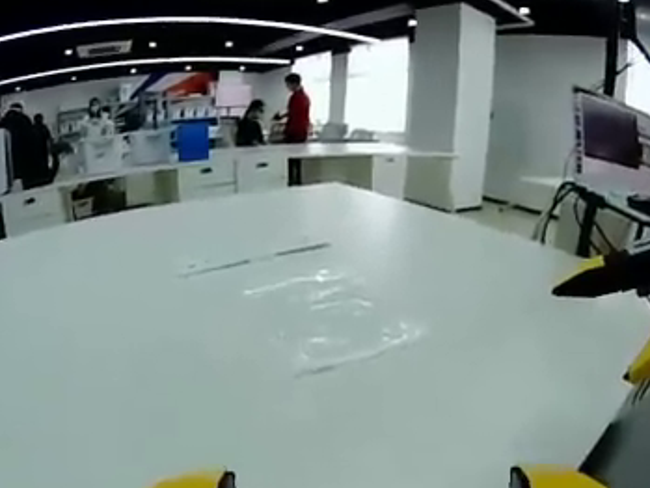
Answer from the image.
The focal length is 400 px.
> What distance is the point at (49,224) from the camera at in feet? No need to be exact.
6 ft
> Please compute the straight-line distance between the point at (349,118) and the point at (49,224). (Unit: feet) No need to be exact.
17 ft
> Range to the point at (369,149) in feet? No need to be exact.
12 ft
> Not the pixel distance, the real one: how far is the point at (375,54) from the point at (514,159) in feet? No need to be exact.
9 ft
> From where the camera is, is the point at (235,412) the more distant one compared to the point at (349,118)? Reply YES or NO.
NO
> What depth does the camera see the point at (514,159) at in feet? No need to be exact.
15 ft
